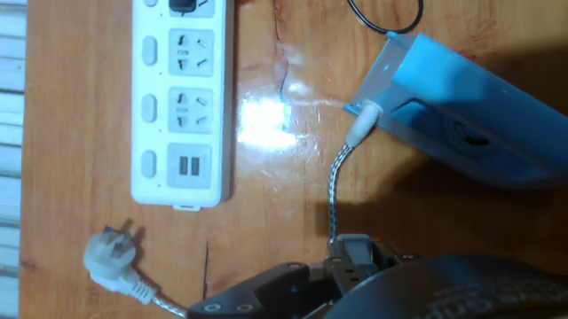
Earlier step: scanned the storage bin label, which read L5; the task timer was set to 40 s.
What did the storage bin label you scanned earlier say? It read L5.
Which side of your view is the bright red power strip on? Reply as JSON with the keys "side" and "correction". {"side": "left", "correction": "The power strip is white, not bright red."}
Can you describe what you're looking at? I see a shiny wooden surface with a power strip, a loose plug on a braided cord, and a blue object with a cable going into it, with part of a dark gripper at the bottom.
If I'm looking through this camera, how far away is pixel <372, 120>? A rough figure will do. 273 mm
